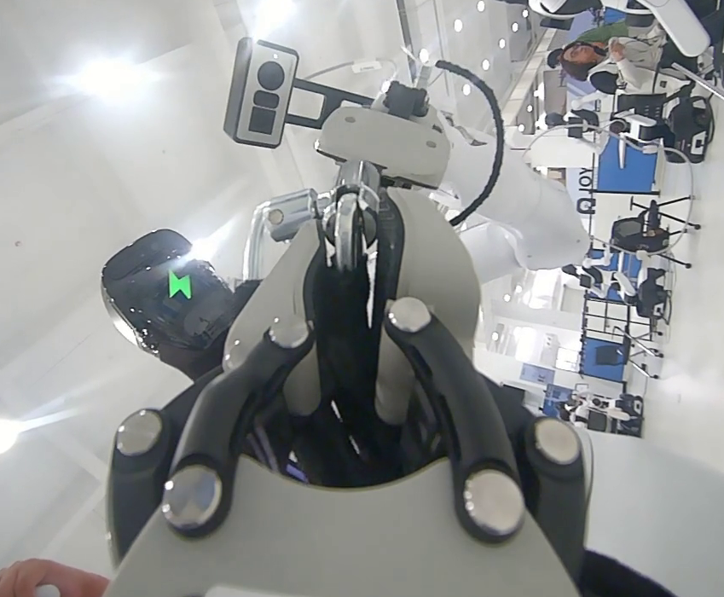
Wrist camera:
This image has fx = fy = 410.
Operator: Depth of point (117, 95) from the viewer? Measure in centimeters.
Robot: 286 centimeters.
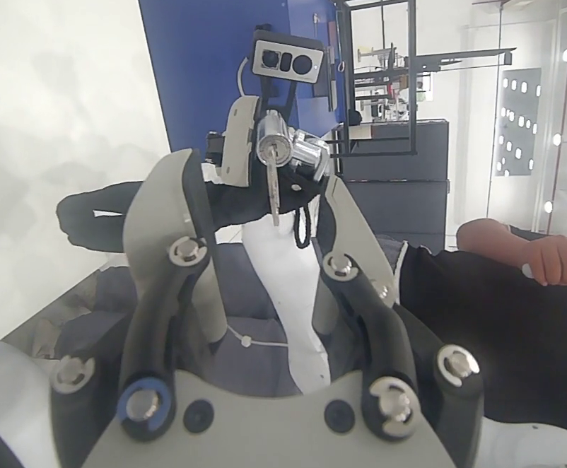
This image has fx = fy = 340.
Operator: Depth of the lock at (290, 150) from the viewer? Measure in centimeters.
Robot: 17 centimeters.
